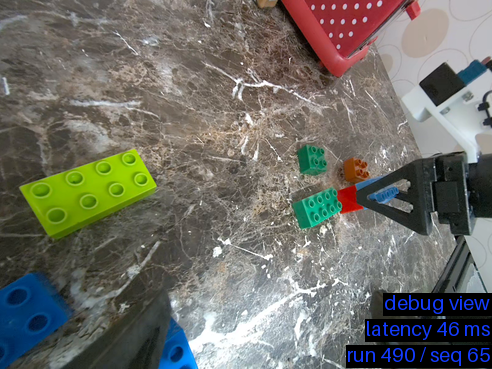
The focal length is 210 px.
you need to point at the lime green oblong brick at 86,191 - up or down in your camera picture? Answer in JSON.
{"result": "up"}
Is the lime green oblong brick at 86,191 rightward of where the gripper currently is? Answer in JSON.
{"result": false}
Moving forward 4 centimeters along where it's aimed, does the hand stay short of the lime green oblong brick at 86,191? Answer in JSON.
{"result": true}
